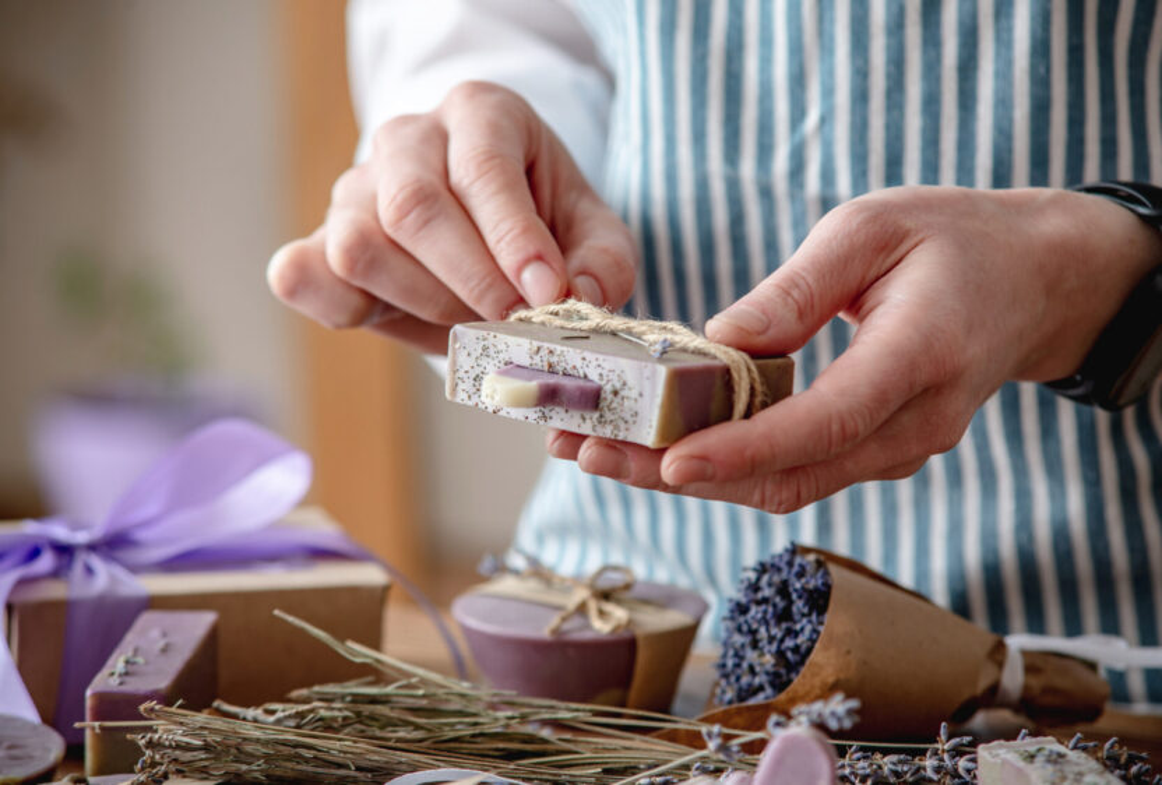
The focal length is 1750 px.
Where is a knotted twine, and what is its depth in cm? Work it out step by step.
Position in the image: (657, 342)
Endpoints: (517, 312), (766, 384)
Size in the image = sqrt((766 - 517)**2 + (384 - 312)**2) = 259 px
Actual size ~ 7.2 cm
Distance from the camera = focal length * actual size / size in the image = 1750 * 7.2 / 259 = 48.6 cm
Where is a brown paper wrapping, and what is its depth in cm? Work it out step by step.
Position in the image: (912, 665)
Endpoints: (711, 711), (1105, 682)
Size in the image = sqrt((1105 - 711)**2 + (711 - 682)**2) = 395 px
Actual size ~ 11.4 cm
Distance from the camera = focal length * actual size / size in the image = 1750 * 11.4 / 395 = 50.5 cm
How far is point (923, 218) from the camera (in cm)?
49.4
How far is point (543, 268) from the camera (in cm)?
53.7
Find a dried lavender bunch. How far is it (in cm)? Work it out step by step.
Position in the image: (771, 626)
Endpoints: (731, 704), (806, 556)
Size in the image = sqrt((806 - 731)**2 + (704 - 556)**2) = 166 px
Actual size ~ 4.9 cm
Distance from the camera = focal length * actual size / size in the image = 1750 * 4.9 / 166 = 51.7 cm
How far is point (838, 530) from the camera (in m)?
0.702
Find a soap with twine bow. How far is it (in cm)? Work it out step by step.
Position in the image: (608, 373)
Endpoints: (449, 359), (789, 390)
Size in the image = sqrt((789 - 449)**2 + (390 - 359)**2) = 341 px
Actual size ~ 9.2 cm
Distance from the camera = focal length * actual size / size in the image = 1750 * 9.2 / 341 = 47.2 cm
